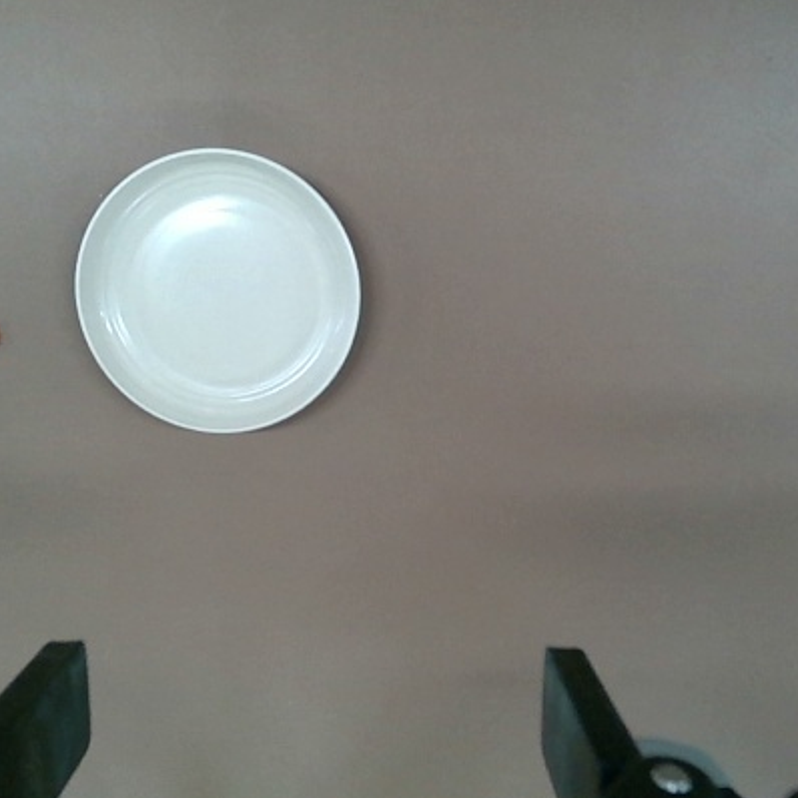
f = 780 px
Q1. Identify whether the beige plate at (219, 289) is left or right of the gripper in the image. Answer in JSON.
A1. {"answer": "left"}

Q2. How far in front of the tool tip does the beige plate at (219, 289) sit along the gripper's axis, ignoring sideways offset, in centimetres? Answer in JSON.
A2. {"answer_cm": 41.0}

